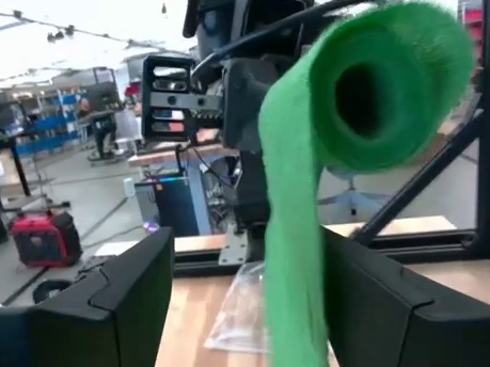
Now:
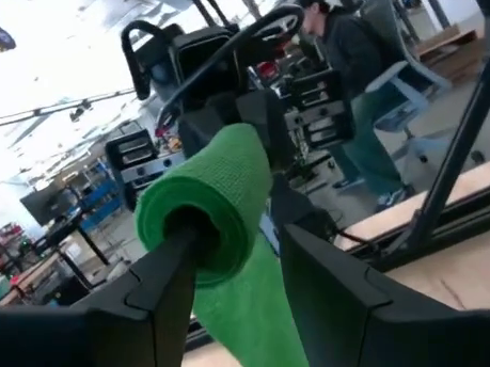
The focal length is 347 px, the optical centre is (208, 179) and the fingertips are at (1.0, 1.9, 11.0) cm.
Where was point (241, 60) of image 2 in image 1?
[304, 35]
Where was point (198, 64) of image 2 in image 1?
[265, 22]
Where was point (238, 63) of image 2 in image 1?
[301, 36]
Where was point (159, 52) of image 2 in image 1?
out of view
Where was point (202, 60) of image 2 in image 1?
[271, 20]
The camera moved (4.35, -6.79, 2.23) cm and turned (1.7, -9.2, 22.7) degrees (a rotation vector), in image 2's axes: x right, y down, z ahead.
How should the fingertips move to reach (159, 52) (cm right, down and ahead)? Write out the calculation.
In image 1: out of view, so can't triangulate
Depth ≈ 29.6 cm
Right of the camera = (x − centre x) × depth / focal length = (159 − 208) × 29.6 / 347 = -4.2 cm
Down from the camera = (y − centre y) × depth / focal length = (52 − 179) × 29.6 / 347 = -10.8 cm
From the fingertips = (right, down, depth) − fingertips = (-4.2, -10.8, 29.6) − (1.0, 1.9, 11.0) = (-5.2, -12.7, 18.6) cm
Between the fingers? no
